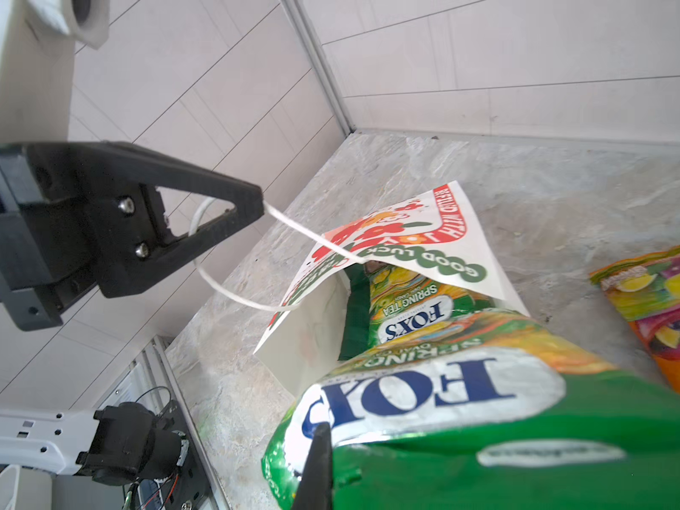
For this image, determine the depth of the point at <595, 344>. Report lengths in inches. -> About 12.0in.
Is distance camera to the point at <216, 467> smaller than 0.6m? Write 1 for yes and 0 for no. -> 1
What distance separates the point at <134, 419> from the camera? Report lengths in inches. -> About 15.0in.
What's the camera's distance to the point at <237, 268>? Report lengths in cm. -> About 69.9cm.
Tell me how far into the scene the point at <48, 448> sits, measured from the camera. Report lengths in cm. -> About 31.2cm.
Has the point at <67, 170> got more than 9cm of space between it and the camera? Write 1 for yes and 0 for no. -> 1
